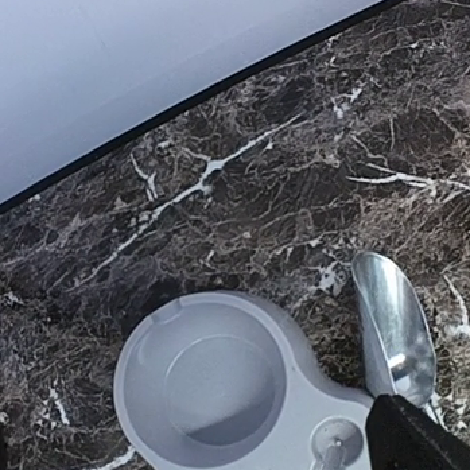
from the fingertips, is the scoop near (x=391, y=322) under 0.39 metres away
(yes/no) Yes.
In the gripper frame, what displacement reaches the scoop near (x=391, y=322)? Right: 0.137 metres, then down: 0.106 metres, then forward: 0.152 metres.
